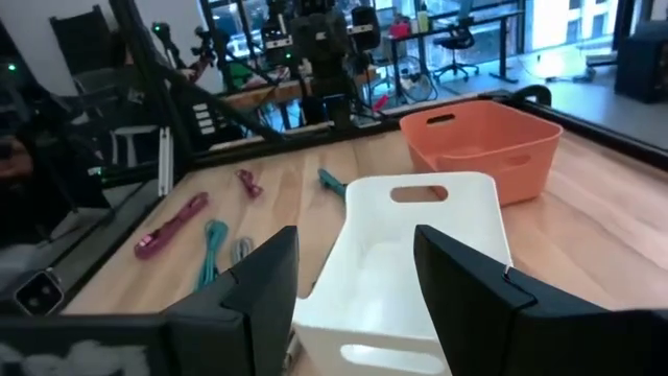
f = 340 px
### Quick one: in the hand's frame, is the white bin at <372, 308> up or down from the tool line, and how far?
It's 14.9 cm down.

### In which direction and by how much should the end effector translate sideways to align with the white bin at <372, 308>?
2.3 cm to the right, approximately.

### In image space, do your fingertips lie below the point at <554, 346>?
No.

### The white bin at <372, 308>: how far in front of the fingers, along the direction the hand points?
Roughly 14.6 cm ahead of the tips.

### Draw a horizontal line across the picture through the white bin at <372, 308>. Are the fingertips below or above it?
The fingertips appear above the white bin at <372, 308> in the picture.

